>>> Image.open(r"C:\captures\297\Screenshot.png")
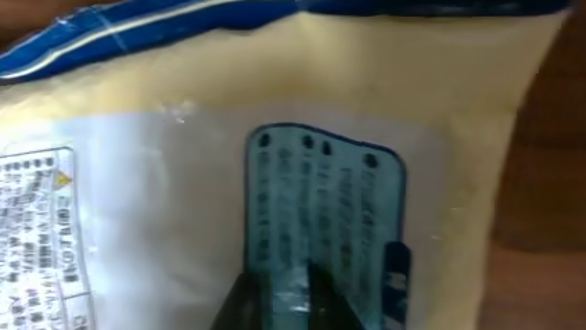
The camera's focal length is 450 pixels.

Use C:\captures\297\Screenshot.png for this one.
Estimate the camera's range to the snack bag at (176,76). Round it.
4 inches
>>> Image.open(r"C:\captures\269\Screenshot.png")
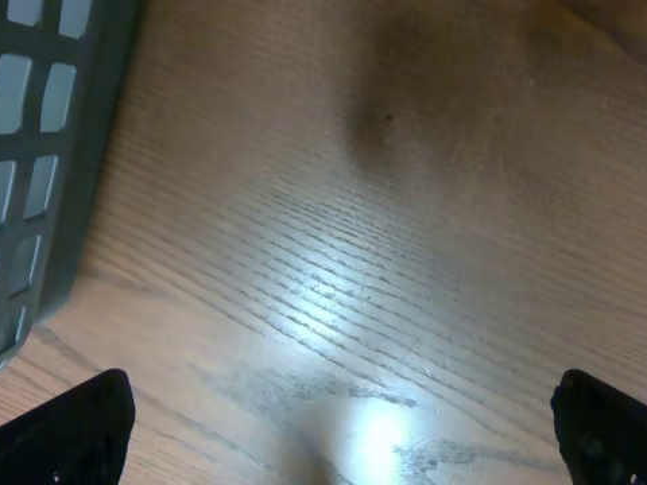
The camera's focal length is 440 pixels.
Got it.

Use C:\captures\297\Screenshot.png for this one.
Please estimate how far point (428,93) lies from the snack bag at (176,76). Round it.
2 inches
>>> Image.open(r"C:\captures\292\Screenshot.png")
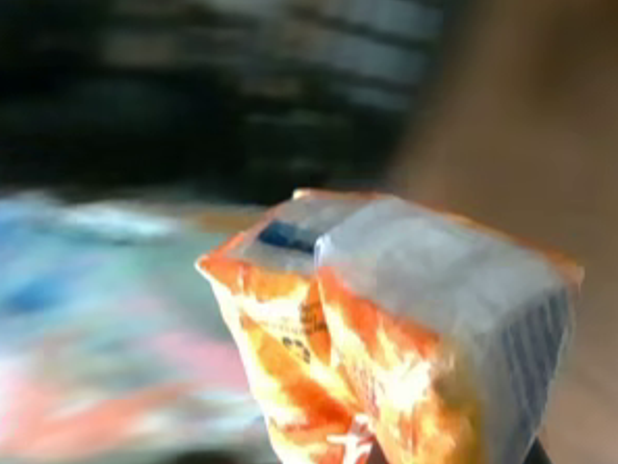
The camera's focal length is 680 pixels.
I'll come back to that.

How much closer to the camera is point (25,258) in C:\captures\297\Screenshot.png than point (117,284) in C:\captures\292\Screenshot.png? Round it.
38 inches
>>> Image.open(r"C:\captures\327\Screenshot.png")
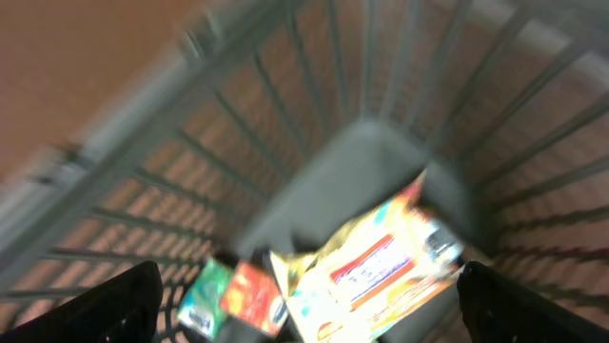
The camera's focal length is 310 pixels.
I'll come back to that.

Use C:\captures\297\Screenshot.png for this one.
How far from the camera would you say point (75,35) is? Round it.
4 inches
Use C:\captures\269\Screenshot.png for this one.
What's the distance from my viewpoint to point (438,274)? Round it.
8 inches
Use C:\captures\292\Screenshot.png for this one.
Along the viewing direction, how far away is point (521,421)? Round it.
3 inches
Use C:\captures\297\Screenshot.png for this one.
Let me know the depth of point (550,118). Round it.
4 inches
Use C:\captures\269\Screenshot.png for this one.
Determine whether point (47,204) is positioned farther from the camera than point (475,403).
no
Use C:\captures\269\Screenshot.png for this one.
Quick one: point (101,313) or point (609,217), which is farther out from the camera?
point (101,313)
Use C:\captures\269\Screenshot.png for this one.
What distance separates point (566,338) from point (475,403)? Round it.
2 inches
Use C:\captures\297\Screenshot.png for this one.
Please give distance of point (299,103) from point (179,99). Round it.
1 inch
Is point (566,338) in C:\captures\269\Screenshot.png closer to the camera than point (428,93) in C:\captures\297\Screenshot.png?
no
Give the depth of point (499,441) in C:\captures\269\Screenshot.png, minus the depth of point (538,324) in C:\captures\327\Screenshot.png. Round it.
6 inches
